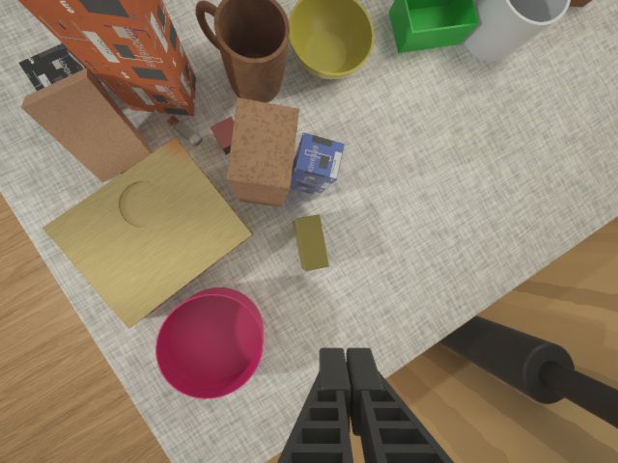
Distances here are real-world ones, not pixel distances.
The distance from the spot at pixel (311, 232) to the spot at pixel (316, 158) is 10 centimeters.
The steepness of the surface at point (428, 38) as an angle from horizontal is 90°.
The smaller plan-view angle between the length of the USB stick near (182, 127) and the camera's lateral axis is 38°.
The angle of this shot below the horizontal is 81°.
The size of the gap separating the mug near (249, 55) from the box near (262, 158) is 6 centimeters.
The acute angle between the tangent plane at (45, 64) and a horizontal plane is 0°.
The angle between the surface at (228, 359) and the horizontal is 0°.
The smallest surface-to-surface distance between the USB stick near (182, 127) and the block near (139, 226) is 1 centimeter.
